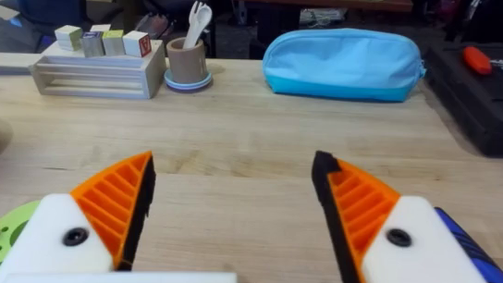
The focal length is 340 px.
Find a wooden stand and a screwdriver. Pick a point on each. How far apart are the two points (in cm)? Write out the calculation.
Wooden stand: pixel (124, 76), depth ≈ 52.2 cm
Screwdriver: pixel (477, 59), depth ≈ 47.5 cm
Difference across the image ≈ 51.1 cm
Depth difference = 52.2 - 47.5 = 4.7 cm
Straight-line distance = √(difference across the image² + depth difference²) = √(51.1² + 4.7²) = 51.3 cm
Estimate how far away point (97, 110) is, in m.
0.509
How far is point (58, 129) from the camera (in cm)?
47.2
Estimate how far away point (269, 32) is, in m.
1.478
